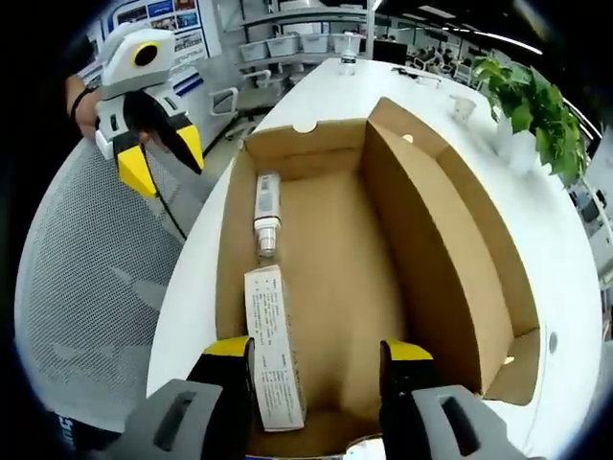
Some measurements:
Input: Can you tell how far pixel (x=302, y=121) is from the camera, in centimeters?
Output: 37.3
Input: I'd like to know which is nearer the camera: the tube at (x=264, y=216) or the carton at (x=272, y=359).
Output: carton
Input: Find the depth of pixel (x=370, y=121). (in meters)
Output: 0.203
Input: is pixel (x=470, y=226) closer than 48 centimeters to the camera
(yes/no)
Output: Yes.
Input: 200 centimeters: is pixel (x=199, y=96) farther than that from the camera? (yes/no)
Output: No.
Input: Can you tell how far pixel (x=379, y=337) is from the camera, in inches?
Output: 6.7
